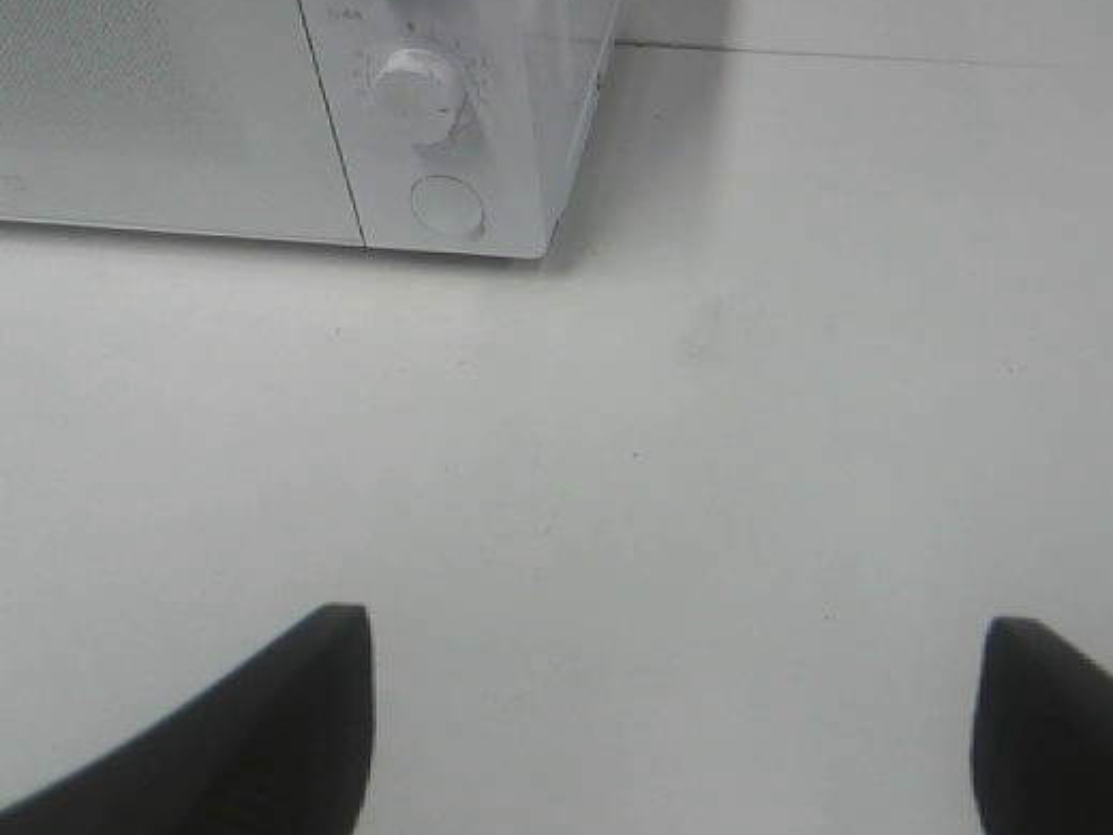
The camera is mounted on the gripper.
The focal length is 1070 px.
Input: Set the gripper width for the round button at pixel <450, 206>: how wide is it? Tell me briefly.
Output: Approximately 1.3 inches.
